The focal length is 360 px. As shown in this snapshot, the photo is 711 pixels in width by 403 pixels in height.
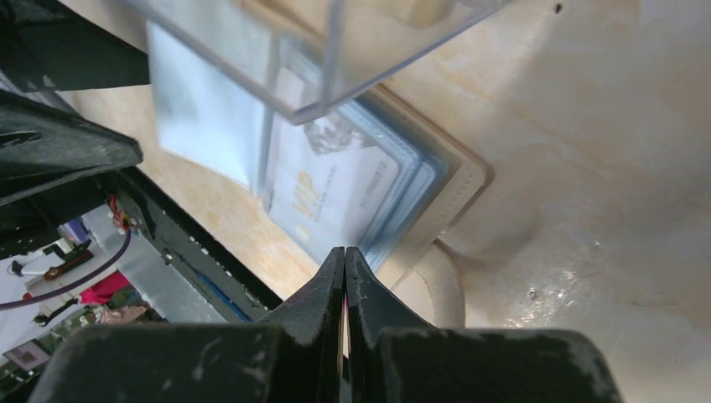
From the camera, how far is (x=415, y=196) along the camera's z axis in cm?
11.7

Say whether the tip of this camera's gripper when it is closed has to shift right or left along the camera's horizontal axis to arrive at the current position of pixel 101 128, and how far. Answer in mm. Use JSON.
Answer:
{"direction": "left", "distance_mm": 103}

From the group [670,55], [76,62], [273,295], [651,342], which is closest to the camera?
[670,55]

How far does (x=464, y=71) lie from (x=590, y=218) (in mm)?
51

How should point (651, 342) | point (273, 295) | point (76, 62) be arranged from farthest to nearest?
point (273, 295)
point (76, 62)
point (651, 342)

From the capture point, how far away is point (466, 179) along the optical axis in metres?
0.11

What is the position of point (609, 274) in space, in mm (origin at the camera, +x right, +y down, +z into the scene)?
(71, 20, 100)

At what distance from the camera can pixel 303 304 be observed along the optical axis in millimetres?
88

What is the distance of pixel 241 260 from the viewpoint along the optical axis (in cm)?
29.3

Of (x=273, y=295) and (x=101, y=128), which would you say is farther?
(x=273, y=295)

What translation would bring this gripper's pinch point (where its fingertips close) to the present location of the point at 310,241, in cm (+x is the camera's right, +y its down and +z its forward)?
(-1.7, -0.3, 2.3)

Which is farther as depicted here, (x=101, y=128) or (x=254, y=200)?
(x=254, y=200)

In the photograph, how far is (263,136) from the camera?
0.510 feet

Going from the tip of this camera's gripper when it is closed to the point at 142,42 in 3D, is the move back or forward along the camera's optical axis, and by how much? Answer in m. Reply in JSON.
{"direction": "forward", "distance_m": 0.052}

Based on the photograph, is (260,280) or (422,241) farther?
(260,280)

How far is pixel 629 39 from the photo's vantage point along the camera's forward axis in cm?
7.2

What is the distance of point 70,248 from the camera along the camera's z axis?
2.895 feet

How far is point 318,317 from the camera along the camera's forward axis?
0.08 metres

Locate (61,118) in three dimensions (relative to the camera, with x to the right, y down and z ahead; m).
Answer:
(-0.117, -0.034, 0.142)

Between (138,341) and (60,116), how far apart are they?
154 mm

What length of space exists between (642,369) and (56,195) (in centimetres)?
49.4

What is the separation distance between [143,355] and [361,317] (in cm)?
5.3

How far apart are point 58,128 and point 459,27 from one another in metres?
0.15

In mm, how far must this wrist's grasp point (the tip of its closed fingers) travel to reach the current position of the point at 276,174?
48

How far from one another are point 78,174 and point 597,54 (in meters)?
0.20

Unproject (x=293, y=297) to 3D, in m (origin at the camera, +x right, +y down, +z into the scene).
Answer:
(-0.016, 0.024, 0.094)

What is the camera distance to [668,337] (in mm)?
99
